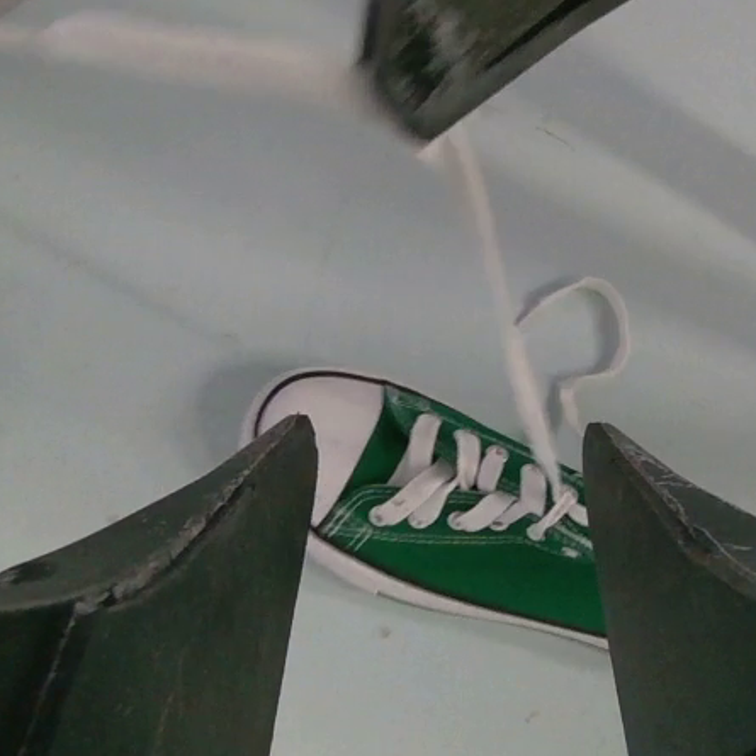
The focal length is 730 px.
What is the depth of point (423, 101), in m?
0.102
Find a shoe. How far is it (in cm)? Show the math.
Location: (440, 534)
Edges: (403, 600), (465, 415)
Size in the image = sqrt((465 - 403)^2 + (600 - 415)^2) = 195 px
True size: about 8.9 cm
Distance = focal length * true size / size in the image = 730 * 8.9 / 195 = 33.3 cm
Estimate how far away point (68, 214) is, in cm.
39.3
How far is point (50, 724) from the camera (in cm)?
5.8
